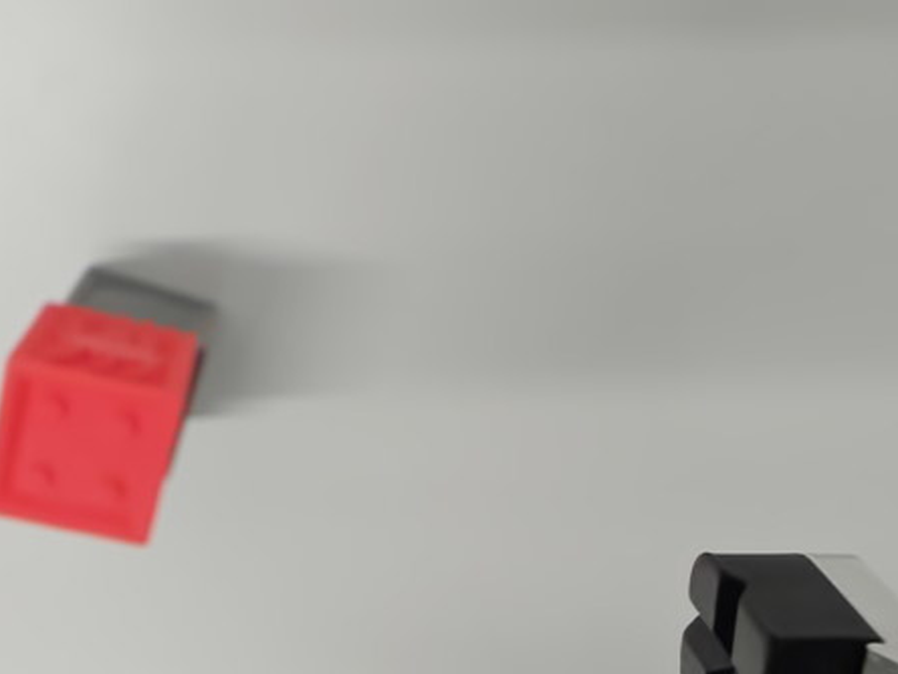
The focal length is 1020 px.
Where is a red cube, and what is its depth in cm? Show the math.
Location: (87, 422)
Endpoints: (66, 530), (112, 315)
Apparent size = √((112 − 66)² + (530 − 315)²) = 220 px
Physical size ≈ 7.4 cm
Distance = focal length × physical size / apparent size = 1020 × 7.4 / 220 = 34.3 cm
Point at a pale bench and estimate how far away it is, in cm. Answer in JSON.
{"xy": [547, 122], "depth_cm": 39.3}
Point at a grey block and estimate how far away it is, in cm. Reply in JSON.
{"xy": [152, 295], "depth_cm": 40.6}
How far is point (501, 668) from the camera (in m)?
0.469
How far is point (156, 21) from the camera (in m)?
0.380
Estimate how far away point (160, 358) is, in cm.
33.8
